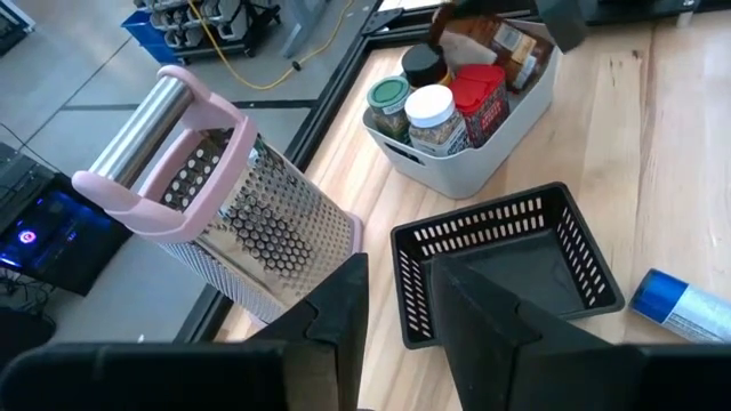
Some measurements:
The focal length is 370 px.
> Of the two, point (282, 163) and point (224, 34), which is closest to the camera?
point (282, 163)
> Between point (599, 323) and point (45, 55), which is at greater depth?
point (45, 55)
> Which sits further from the lens, point (91, 217) or point (170, 329)?
point (91, 217)
